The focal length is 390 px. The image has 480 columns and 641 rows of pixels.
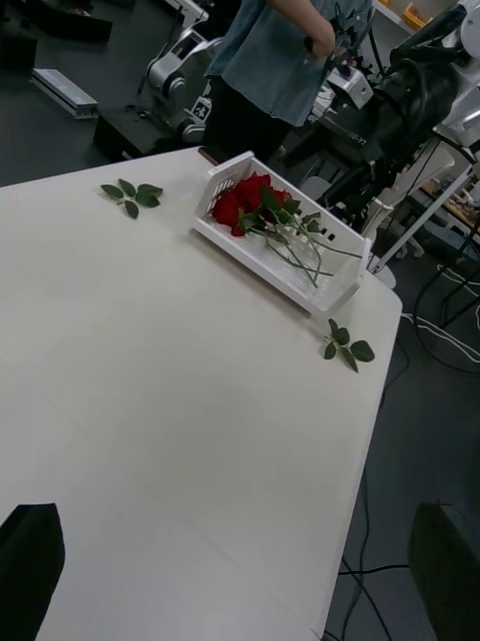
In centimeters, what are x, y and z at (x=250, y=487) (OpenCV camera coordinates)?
(1.6, 21.0, 49.4)

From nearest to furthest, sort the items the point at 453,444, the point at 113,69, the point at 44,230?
the point at 44,230 → the point at 453,444 → the point at 113,69

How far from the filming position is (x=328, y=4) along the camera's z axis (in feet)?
3.965

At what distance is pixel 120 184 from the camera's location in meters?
0.798

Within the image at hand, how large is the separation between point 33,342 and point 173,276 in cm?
27.2

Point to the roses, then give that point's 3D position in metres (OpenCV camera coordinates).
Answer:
(246, 200), at (0.019, -0.265, 0.865)

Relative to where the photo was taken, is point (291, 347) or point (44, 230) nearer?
point (44, 230)

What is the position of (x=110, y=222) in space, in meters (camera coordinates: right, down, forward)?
(-0.230, -0.176, 0.705)

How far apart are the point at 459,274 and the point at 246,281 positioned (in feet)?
11.847

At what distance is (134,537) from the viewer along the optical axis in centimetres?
39.4

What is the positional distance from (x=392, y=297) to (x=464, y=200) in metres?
2.255

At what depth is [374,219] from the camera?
5.657ft

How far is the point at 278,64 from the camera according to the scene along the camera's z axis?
1266 millimetres

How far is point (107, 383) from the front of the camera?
49.3 centimetres

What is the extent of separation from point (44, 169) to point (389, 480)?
2259mm

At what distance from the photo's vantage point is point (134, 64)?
3.585 m

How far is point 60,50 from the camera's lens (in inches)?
118.46

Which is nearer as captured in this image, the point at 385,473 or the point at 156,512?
the point at 156,512
